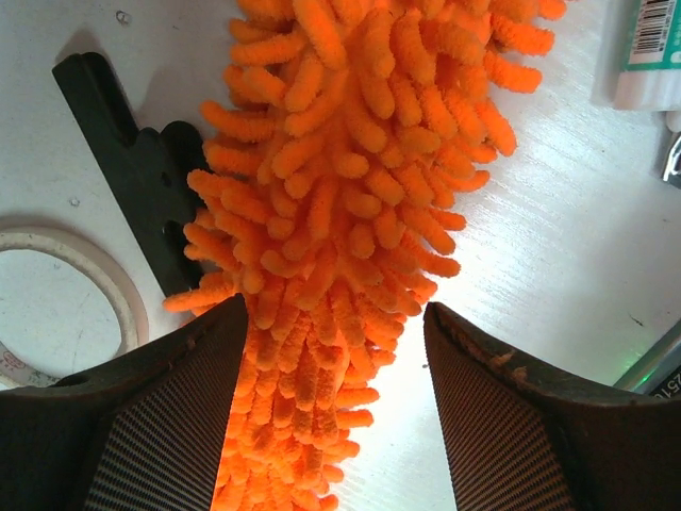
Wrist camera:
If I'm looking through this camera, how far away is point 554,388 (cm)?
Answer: 7.4 centimeters
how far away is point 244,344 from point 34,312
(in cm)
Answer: 12.7 centimeters
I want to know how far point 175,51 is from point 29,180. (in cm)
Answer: 8.6 centimeters
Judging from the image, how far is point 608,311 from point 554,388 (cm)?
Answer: 12.7 centimeters
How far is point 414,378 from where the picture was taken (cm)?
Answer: 19.7 centimeters
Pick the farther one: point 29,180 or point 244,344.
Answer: point 29,180
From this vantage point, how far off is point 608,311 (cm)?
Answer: 17.6 centimeters
